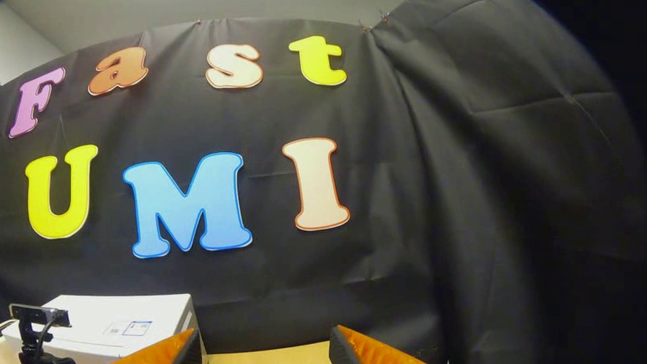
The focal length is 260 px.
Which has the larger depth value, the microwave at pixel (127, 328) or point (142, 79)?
Point (142, 79).

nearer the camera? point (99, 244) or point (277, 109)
Point (99, 244).

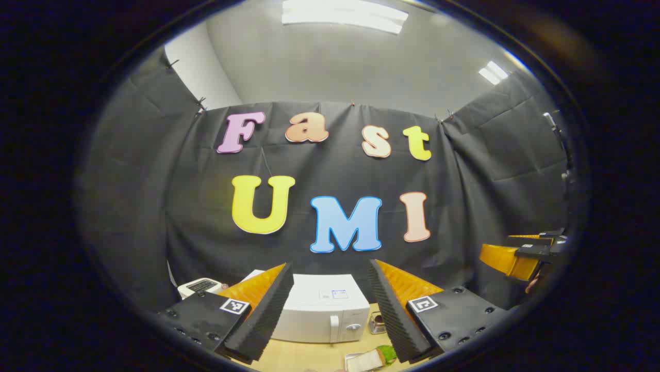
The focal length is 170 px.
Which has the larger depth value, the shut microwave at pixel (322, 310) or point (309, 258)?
Point (309, 258).

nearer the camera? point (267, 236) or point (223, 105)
Point (267, 236).

